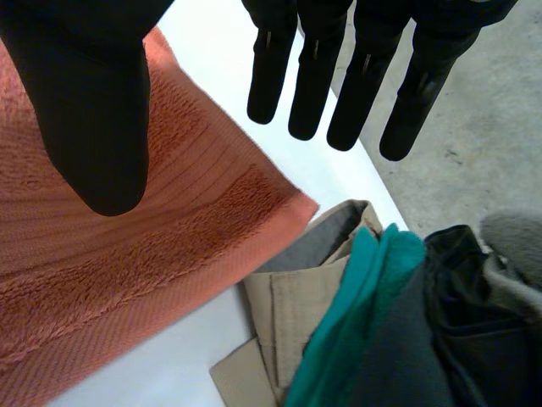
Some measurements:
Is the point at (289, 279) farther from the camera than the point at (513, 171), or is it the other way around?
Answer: point at (513, 171)
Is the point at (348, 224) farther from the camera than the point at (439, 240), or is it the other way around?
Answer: point at (348, 224)
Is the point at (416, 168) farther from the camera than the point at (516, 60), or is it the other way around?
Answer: point at (416, 168)
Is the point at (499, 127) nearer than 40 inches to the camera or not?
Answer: Yes.
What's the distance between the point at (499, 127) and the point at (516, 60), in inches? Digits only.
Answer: 3.3
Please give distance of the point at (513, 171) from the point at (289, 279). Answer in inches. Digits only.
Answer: 17.1
